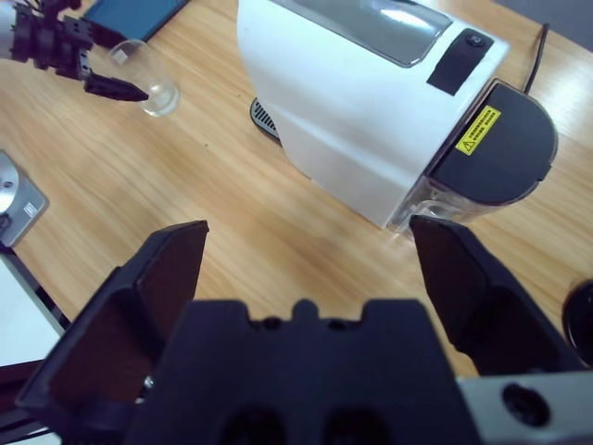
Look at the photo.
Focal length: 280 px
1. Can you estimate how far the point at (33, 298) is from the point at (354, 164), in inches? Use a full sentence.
The direct distance between the point at (354, 164) and the point at (33, 298) works out to 20.3 inches.
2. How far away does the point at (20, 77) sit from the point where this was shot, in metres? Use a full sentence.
The distance from the camera to the point at (20, 77) is 0.519 metres.
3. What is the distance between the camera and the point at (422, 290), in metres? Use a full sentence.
Seen from the camera, the point at (422, 290) lies at a depth of 0.354 metres.
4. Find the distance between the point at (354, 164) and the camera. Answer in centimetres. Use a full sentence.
In camera coordinates, the point at (354, 164) has a depth of 26.3 centimetres.
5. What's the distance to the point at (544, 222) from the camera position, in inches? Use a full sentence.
The camera is separated from the point at (544, 222) by 14.0 inches.
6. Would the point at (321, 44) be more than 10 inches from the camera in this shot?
no
